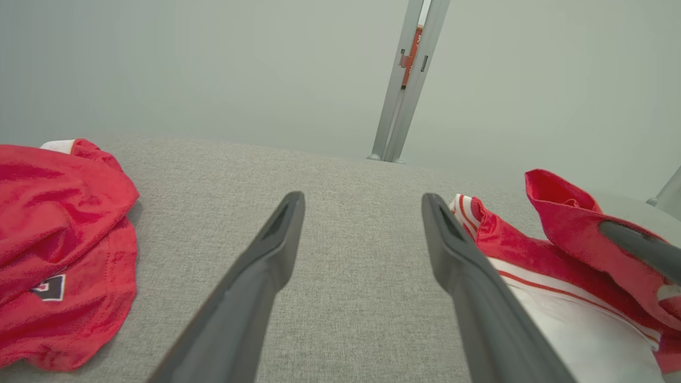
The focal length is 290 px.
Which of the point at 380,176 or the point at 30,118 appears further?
the point at 30,118

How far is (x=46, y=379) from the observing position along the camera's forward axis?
0.15 m

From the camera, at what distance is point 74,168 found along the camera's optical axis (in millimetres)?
246

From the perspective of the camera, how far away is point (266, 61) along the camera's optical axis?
637 millimetres

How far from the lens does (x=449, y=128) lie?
739mm

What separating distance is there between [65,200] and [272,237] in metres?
0.23

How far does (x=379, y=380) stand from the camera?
18.2 centimetres

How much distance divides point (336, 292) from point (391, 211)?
0.13 metres

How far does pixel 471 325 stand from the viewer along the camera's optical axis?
0.215 ft

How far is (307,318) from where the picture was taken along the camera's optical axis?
20.8 centimetres

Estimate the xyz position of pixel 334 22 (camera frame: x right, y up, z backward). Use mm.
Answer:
(-13, 356, -601)

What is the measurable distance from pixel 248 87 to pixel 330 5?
0.25 metres

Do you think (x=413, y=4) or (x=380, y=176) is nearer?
(x=380, y=176)

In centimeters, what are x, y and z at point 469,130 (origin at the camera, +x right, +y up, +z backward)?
(33.9, 16.0, -74.5)

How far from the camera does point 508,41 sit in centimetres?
62.9

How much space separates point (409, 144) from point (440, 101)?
132 mm

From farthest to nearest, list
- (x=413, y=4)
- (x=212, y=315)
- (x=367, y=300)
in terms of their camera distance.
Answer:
1. (x=413, y=4)
2. (x=367, y=300)
3. (x=212, y=315)
